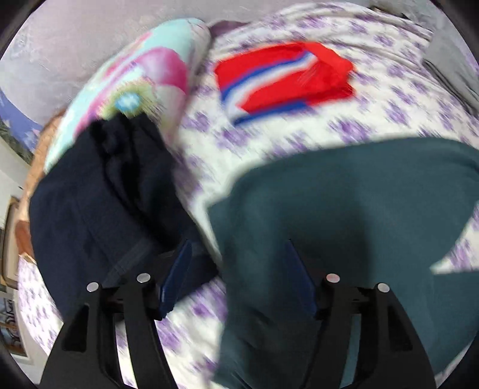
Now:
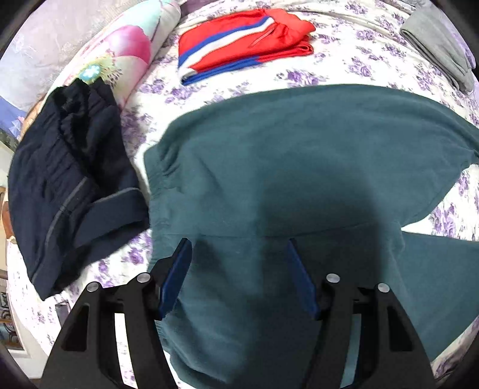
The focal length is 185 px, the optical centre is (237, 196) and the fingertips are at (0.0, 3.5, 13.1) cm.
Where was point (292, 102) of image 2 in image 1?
[349, 160]
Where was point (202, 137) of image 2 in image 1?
[271, 193]
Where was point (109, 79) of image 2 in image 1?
[153, 114]
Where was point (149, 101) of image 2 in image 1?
[196, 141]
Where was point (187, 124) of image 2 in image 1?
[258, 181]
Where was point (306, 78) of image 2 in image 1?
[355, 129]
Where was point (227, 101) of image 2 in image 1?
[293, 158]
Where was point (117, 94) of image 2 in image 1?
[162, 132]
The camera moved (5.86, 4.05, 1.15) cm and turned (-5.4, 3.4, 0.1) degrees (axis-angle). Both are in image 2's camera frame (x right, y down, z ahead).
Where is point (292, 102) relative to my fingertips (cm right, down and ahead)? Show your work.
Same point in image 1: (349, 160)
Lens distortion: too large to triangulate
Estimated depth ≈ 15.7 cm
Right of the camera ≈ 5.3 cm
Down from the camera ≈ -9.0 cm
Offset = (right, down, depth) - fingertips = (5.3, -9.0, 15.7) - (0.0, 3.5, 13.1) = (5.3, -12.5, 2.6) cm
Is that point where the fingertips would close? no
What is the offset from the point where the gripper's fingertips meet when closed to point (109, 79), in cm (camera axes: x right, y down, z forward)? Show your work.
Same point in image 1: (153, 114)
Lens distortion: too large to triangulate
Estimated depth ≈ 17.0 cm
Right of the camera ≈ -17.8 cm
Down from the camera ≈ -16.2 cm
Offset = (right, down, depth) - fingertips = (-17.8, -16.2, 17.0) - (0.0, 3.5, 13.1) = (-17.8, -19.7, 3.9) cm
Is that point where the fingertips would close? no
